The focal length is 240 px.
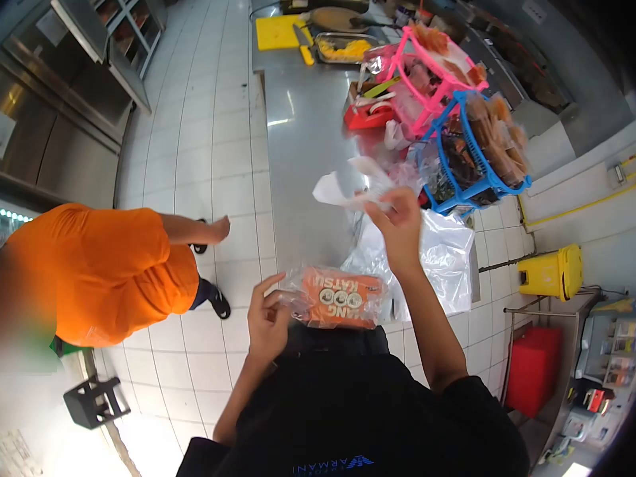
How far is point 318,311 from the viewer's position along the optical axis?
46.6 cm

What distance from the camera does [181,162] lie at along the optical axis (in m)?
1.601

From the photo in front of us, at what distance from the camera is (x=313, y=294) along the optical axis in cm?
49.9

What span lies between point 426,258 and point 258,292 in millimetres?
541

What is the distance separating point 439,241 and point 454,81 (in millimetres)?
477

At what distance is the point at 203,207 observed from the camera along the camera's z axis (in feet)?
5.134

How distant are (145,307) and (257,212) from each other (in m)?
1.154

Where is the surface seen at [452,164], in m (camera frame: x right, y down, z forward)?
(0.373, -0.203, 0.574)

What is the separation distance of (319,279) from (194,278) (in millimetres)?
493

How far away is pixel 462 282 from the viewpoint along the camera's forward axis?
68.5cm

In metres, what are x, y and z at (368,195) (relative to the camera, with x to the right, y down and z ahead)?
(0.079, -0.067, 0.373)

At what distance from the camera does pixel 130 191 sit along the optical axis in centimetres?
150.6

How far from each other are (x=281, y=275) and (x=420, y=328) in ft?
0.857

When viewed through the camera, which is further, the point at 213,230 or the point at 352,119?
the point at 352,119

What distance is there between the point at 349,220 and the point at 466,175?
0.363m

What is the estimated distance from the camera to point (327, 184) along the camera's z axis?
0.456 meters

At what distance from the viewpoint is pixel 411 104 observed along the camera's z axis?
2.440ft

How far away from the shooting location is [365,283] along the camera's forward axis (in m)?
0.520

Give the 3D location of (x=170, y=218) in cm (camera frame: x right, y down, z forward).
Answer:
(-35.2, -4.9, 50.6)
